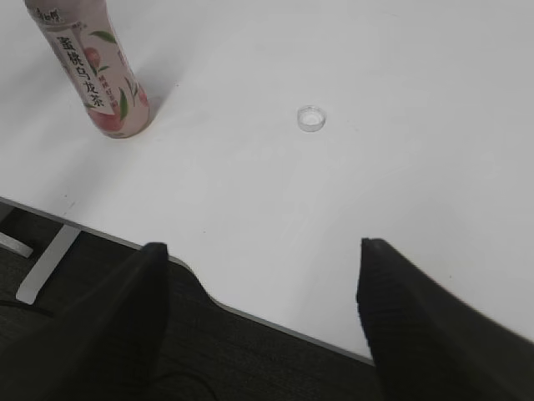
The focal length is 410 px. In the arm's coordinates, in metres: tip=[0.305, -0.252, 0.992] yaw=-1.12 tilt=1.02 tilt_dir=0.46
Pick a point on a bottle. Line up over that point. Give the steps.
Bottle: pixel (77, 28)
Spot straight below the gripper: (267, 386)
Offset right in the image ~ -0.154 m
Offset up in the image ~ 0.255 m
Image right, in the arm's axes = (cos(yaw), sin(yaw)) = (cos(-1.12), sin(-1.12)) = (0.436, -0.900)
Image up, in the arm's axes = (-sin(yaw), cos(yaw)) = (0.900, 0.436)
Move = offset right * image right + offset up * image up = -0.154 * (0.436, -0.900) + 0.255 * (0.900, 0.436) = (0.162, 0.250) m
New position = tip + move = (0.305, -0.252) + (0.162, 0.250) = (0.467, -0.002) m
Length of the move = sqrt(0.162**2 + 0.250**2) = 0.298 m
Already lined up (within 0.02 m)? 0.298 >= 0.02, so no
